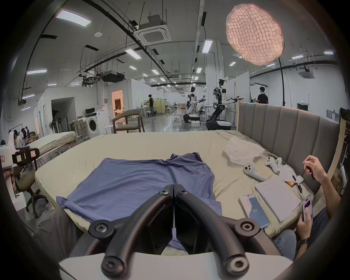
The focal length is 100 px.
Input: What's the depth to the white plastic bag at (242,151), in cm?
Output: Somewhere near 54.2 cm.
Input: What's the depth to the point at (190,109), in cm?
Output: Somewhere near 425.8 cm.
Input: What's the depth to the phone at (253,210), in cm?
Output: Somewhere near 23.0 cm.
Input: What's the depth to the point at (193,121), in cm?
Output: Somewhere near 374.3 cm.
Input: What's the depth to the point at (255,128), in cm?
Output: Somewhere near 76.5 cm.
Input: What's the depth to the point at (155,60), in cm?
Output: Somewhere near 537.0 cm.
